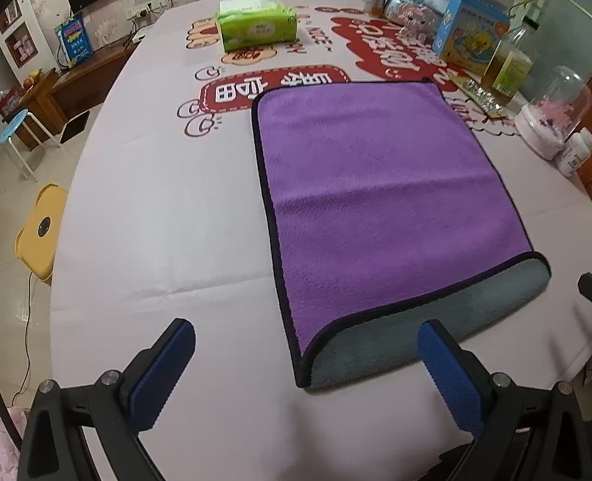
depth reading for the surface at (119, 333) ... 7.5 in
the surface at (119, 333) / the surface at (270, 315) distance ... 5.6 in
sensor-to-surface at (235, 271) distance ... 8.6 in
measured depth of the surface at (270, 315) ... 8.0 in
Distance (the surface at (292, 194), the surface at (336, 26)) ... 18.5 in
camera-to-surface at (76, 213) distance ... 9.5 in
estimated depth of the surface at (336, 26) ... 17.0 in
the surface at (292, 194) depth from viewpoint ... 9.5 in
